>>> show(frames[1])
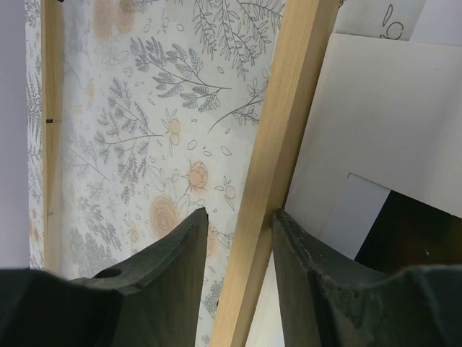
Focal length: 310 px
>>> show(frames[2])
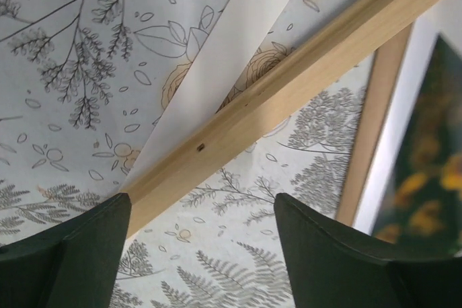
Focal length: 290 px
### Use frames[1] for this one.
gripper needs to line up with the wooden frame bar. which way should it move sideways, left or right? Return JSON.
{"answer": "right"}

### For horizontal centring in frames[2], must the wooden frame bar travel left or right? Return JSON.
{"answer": "left"}

